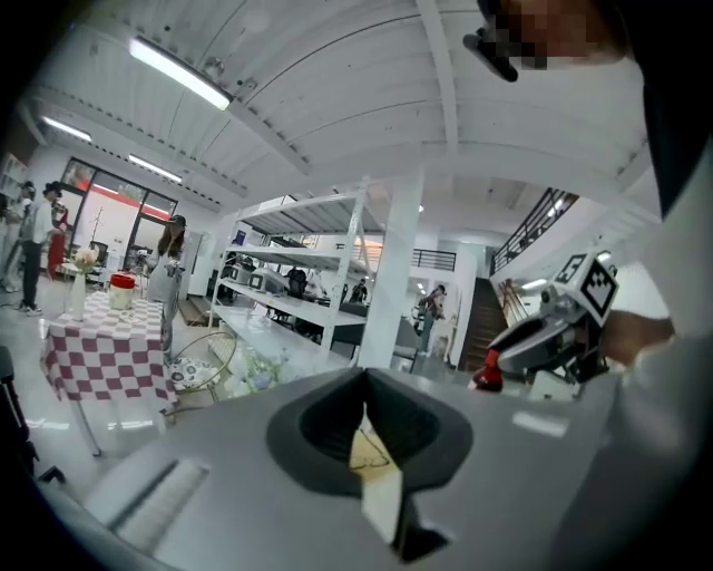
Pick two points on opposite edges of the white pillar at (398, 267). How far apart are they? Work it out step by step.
Actual size ≈ 24.1 cm
Opposite edges: (380, 264), (409, 270)
Size in the image = √((409 - 380)² + (270 - 264)²) = 30 px
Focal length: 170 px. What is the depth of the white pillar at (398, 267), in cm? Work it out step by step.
Distance from the camera = focal length · actual size / size in the image = 170 · 24.1 / 30 = 136.6 cm
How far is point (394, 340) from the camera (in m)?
1.377
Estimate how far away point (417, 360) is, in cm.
283.1
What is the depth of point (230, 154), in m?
1.862
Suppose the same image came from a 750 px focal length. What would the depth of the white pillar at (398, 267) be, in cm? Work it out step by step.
Distance from the camera = focal length · actual size / size in the image = 750 · 24.1 / 30 = 602.5 cm
